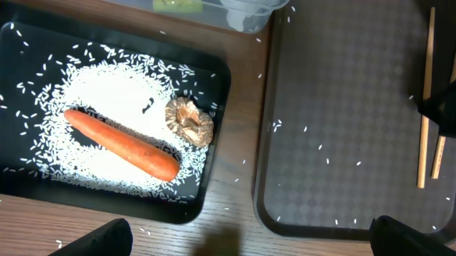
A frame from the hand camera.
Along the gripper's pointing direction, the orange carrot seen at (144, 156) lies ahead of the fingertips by 169 millimetres.
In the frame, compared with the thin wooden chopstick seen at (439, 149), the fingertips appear lower.
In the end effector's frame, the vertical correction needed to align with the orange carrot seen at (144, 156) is 64 millimetres down.
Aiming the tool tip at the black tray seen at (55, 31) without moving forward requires 221 millimetres to the left and 58 millimetres up.
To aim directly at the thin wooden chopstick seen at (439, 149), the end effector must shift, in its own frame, down.
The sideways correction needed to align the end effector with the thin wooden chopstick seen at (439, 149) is 257 millimetres to the right.
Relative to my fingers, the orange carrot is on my left.
